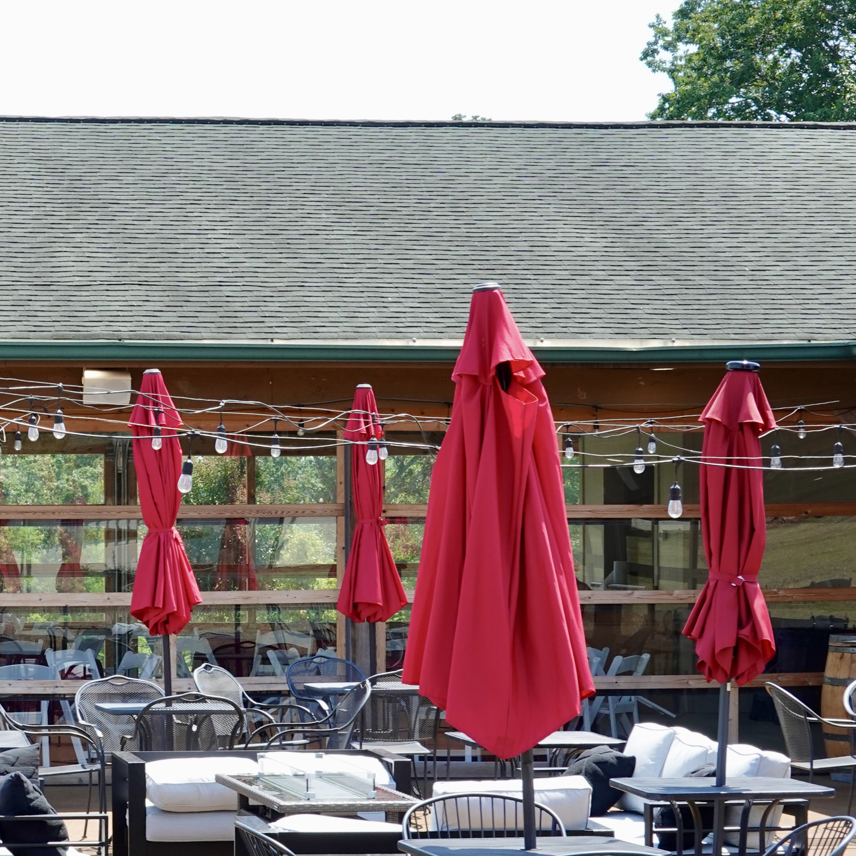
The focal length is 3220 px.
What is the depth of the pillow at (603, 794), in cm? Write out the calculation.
Edge pixels: (602, 747), (602, 815)
Actual size ≈ 31.3 cm
Size in pixels = 815 - 747 = 68 px
Distance from the camera = focal length · actual size / size in pixels = 3220 · 31.3 / 68 = 1482.1 cm
